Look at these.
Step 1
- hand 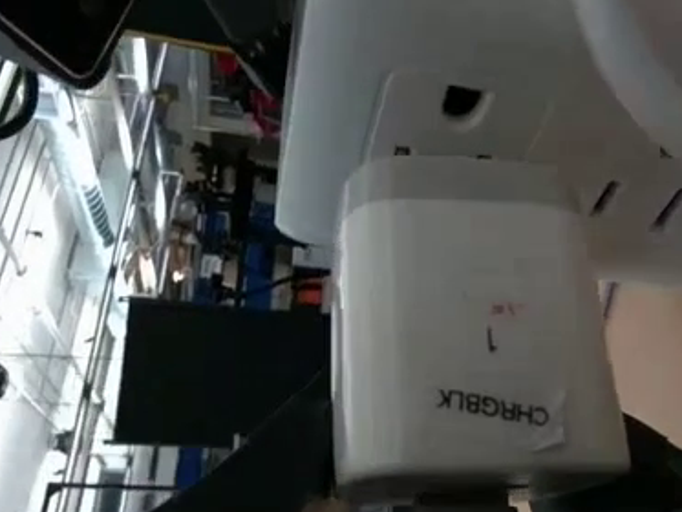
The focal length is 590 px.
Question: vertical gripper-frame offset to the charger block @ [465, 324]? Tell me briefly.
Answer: Around 27 mm up, I think.

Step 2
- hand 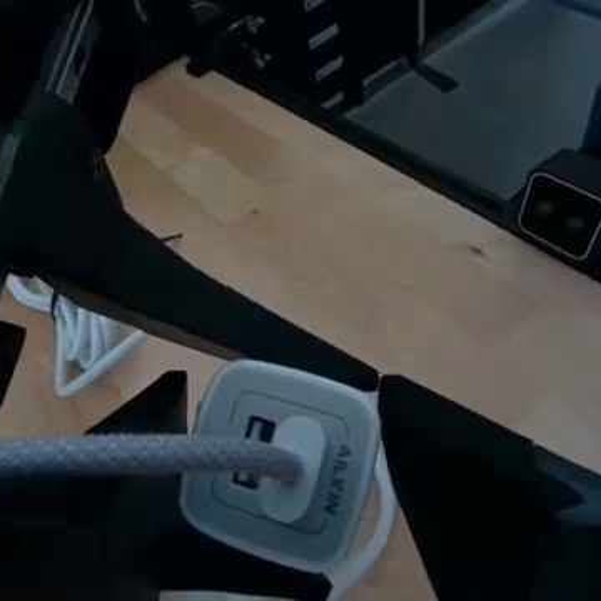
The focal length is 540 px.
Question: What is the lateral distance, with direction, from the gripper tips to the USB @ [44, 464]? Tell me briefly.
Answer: Best guess: 31 mm to the left.

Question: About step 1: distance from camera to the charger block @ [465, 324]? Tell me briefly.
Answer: Looks like 71 mm.

